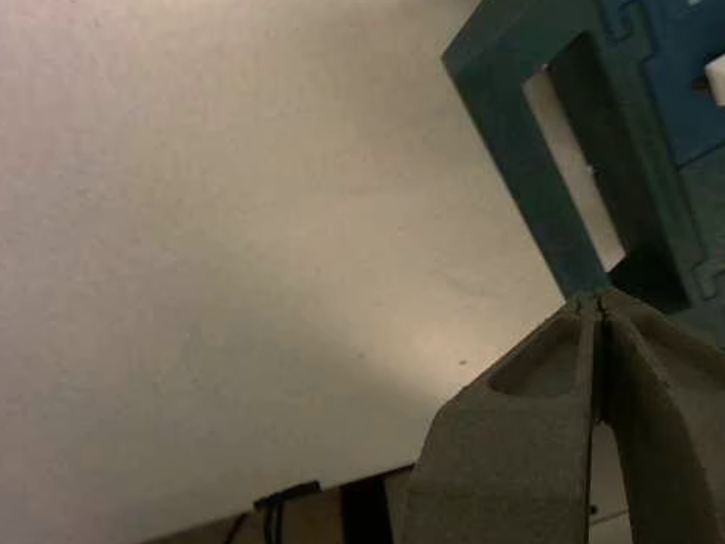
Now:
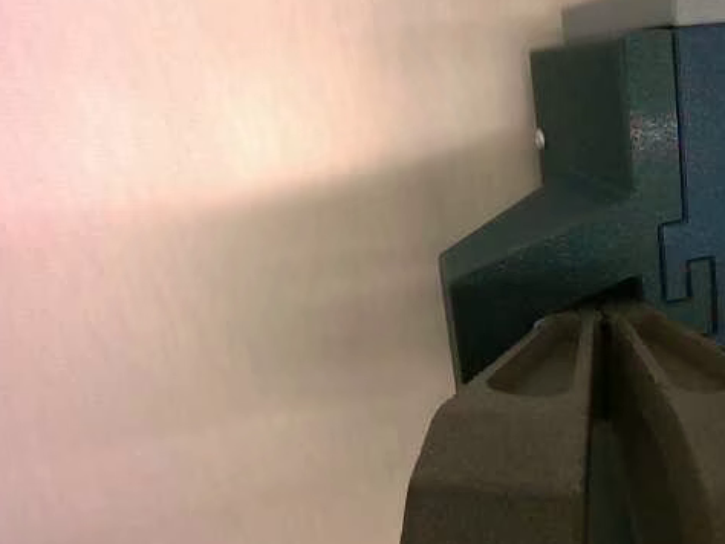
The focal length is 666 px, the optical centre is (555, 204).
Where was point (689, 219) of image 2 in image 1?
moved
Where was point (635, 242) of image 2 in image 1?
moved
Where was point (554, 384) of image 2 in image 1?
on the gripper
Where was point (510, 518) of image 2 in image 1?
on the gripper
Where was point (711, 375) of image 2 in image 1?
on the gripper
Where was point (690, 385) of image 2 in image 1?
on the gripper
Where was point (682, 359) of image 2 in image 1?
on the gripper
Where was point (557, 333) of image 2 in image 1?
on the gripper
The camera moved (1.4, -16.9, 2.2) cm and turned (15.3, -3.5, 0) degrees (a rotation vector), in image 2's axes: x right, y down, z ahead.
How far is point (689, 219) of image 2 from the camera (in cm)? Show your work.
In image 1: it moved, so can't triangulate
Estimated depth ≈ 12.6 cm
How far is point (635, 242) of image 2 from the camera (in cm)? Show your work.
In image 1: it moved, so can't triangulate
Estimated depth ≈ 12.4 cm
